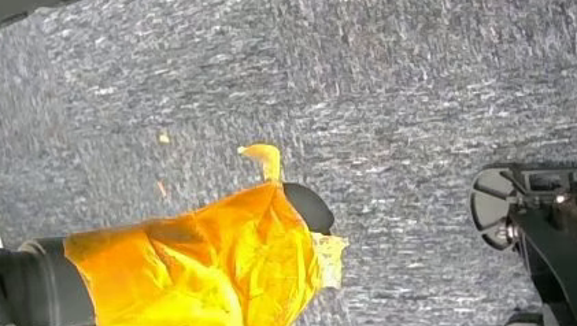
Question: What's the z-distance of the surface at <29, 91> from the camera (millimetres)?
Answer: 1051 millimetres.

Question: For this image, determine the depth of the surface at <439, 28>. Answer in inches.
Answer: 23.8 inches.

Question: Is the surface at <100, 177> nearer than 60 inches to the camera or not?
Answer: Yes.

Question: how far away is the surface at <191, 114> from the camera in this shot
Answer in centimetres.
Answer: 84.8 centimetres.

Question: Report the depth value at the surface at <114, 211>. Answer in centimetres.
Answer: 101.0 centimetres.

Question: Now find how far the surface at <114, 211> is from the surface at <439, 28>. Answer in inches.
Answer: 25.3 inches.

